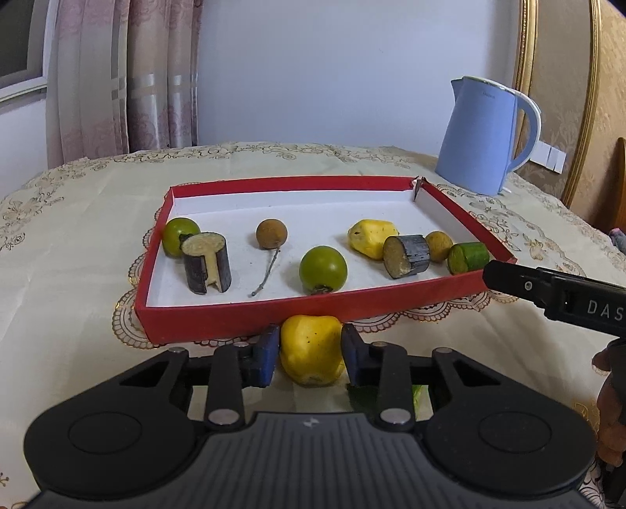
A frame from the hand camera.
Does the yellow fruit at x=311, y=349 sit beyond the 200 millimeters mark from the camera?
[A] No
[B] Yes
A
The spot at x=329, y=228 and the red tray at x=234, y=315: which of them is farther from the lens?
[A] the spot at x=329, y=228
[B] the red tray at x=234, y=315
A
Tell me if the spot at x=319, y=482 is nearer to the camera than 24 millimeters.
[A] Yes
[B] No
B
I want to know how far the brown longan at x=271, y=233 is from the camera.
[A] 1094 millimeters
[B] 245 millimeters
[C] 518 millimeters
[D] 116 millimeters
B
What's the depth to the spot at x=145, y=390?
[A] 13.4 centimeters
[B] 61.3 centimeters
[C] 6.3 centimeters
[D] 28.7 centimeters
C
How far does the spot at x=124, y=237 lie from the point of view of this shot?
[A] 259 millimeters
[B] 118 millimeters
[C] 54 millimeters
A
